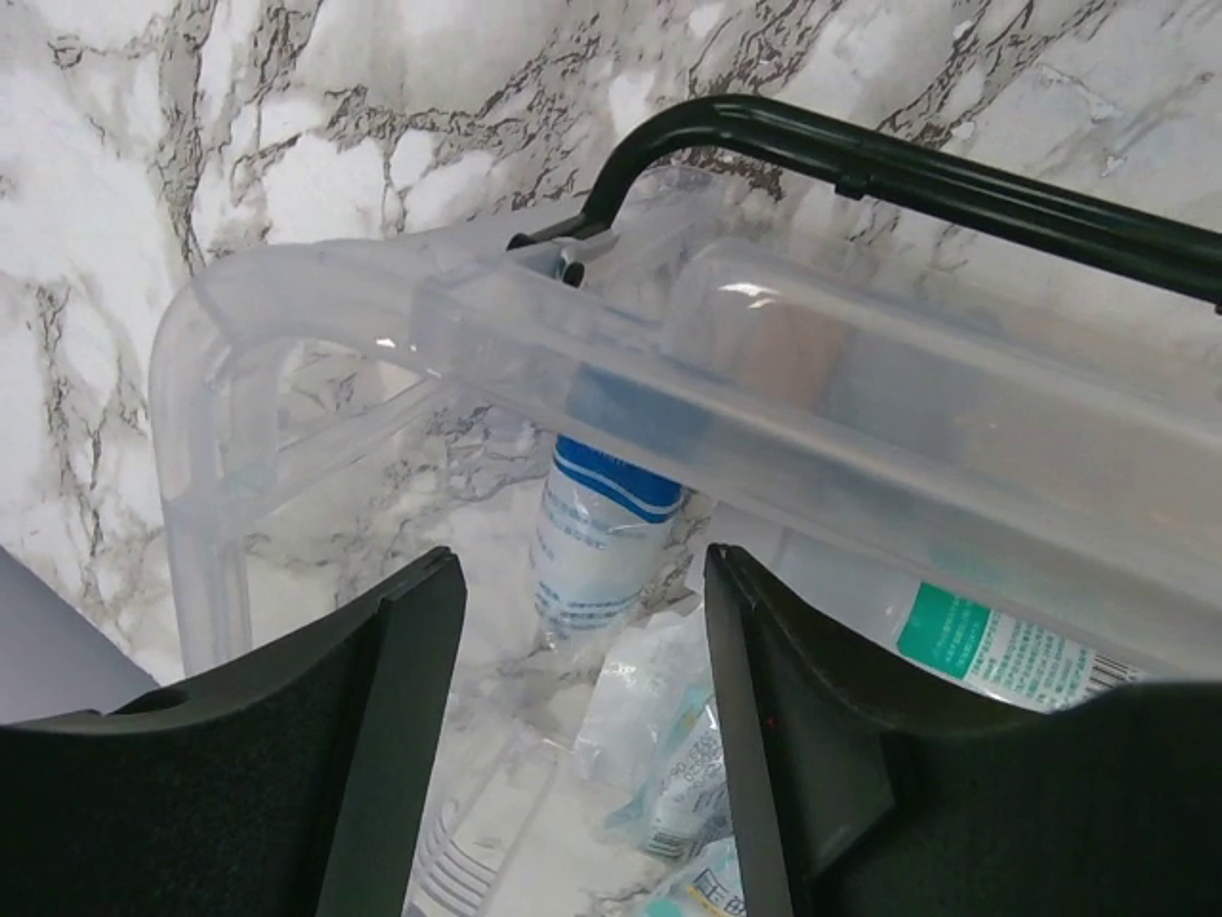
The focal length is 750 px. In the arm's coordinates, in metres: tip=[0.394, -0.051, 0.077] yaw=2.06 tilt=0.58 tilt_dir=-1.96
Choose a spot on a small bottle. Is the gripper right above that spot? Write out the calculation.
Small bottle: pixel (608, 511)
Going straight down, the gripper lands at: (628, 506)
Offset right in the picture ≈ -0.005 m
Offset up in the picture ≈ -0.002 m
Picture right, in the arm's axes = (cos(yaw), sin(yaw)) = (cos(2.06), sin(2.06)) = (-0.470, 0.883)
Picture up, in the arm's axes = (-sin(yaw), cos(yaw)) = (-0.883, -0.470)
Move = offset right · picture right + offset up · picture up = -0.005 · (-0.470, 0.883) + (-0.002) · (-0.883, -0.470) = (0.004, -0.003) m
Target = tip + move = (0.394, -0.051) + (0.004, -0.003) = (0.398, -0.054) m
Length of the move = √(0.004² + (-0.003)²) = 0.005 m
Lined up (within 0.02 m)? 0.005 < 0.02, so yes
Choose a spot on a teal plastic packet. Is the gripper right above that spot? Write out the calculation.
Teal plastic packet: pixel (707, 887)
Going straight down, the gripper lands at: (628, 506)
Offset right in the picture ≈ 0.028 m
Offset up in the picture ≈ -0.098 m
Picture right, in the arm's axes = (cos(yaw), sin(yaw)) = (cos(2.06), sin(2.06)) = (-0.470, 0.883)
Picture up, in the arm's axes = (-sin(yaw), cos(yaw)) = (-0.883, -0.470)
Move = offset right · picture right + offset up · picture up = 0.028 · (-0.470, 0.883) + (-0.098) · (-0.883, -0.470) = (0.073, 0.071) m
Target = tip + move = (0.394, -0.051) + (0.073, 0.071) = (0.467, 0.020) m
Length of the move = √(0.073² + 0.071²) = 0.102 m
Lined up (within 0.02 m)? 0.102 ≥ 0.02, so no
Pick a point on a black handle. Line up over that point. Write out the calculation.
Black handle: pixel (1131, 243)
Going straight down, the gripper lands at: (628, 506)
Offset right in the picture ≈ 0.077 m
Offset up in the picture ≈ 0.066 m
Picture right, in the arm's axes = (cos(yaw), sin(yaw)) = (cos(2.06), sin(2.06)) = (-0.470, 0.883)
Picture up, in the arm's axes = (-sin(yaw), cos(yaw)) = (-0.883, -0.470)
Move = offset right · picture right + offset up · picture up = 0.077 · (-0.470, 0.883) + 0.066 · (-0.883, -0.470) = (-0.094, 0.037) m
Target = tip + move = (0.394, -0.051) + (-0.094, 0.037) = (0.300, -0.014) m
Length of the move = √((-0.094)² + 0.037²) = 0.101 m
Already lined up (within 0.02 m)? 0.101 ≥ 0.02, so no
